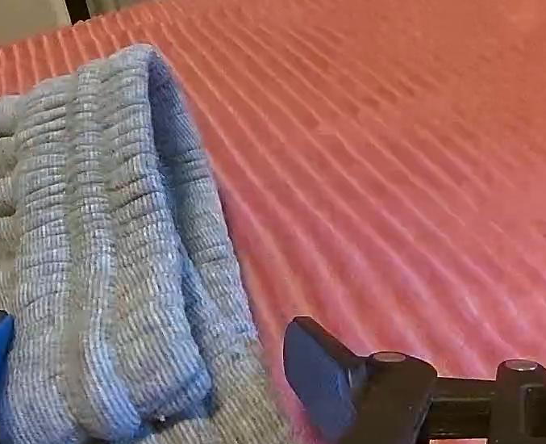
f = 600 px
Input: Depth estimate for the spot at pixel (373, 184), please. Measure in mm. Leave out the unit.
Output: 281
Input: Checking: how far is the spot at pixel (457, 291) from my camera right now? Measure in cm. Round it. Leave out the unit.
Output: 22
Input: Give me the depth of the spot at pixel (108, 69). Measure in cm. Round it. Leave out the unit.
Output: 20
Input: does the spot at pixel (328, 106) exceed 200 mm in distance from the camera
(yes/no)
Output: yes
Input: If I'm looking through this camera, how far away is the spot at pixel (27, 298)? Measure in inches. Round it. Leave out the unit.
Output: 6
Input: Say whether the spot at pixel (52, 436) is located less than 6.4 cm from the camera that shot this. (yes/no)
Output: no
